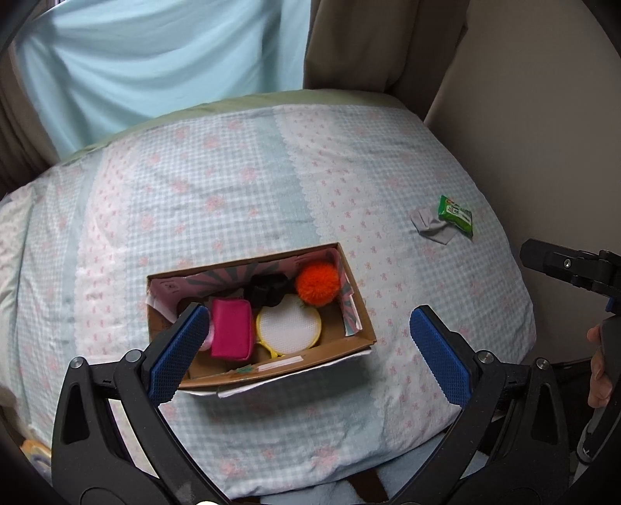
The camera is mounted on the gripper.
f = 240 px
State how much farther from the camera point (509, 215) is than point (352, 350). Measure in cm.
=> Roughly 33.9 cm
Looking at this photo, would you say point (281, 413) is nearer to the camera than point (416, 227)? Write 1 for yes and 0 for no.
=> 1
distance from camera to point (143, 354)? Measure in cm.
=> Roughly 6.6 cm
